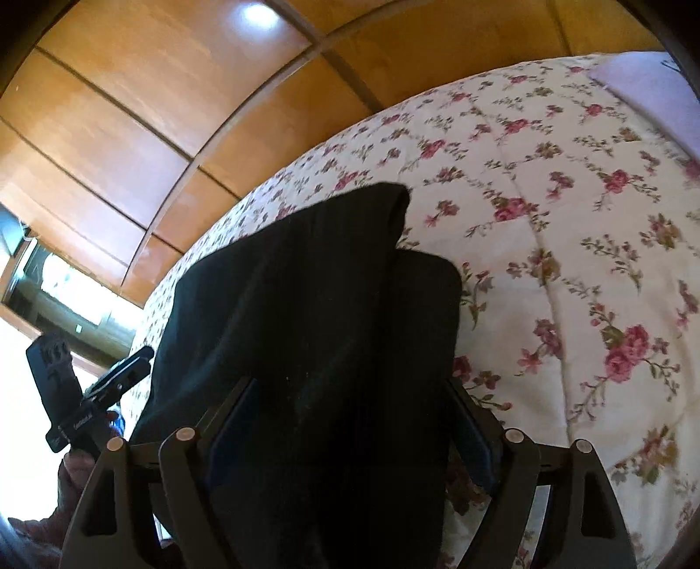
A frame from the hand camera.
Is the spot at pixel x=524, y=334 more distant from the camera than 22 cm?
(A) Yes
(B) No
(B) No
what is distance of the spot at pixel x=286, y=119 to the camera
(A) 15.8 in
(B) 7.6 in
(A) 15.8 in
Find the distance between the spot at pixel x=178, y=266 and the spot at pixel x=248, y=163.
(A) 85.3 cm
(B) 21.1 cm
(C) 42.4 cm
(C) 42.4 cm
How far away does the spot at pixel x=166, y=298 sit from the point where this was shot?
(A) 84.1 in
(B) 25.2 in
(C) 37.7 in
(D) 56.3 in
(B) 25.2 in
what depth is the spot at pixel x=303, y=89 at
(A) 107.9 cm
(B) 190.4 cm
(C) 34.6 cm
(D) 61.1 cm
(C) 34.6 cm
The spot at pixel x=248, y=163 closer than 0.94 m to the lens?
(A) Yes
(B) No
(A) Yes
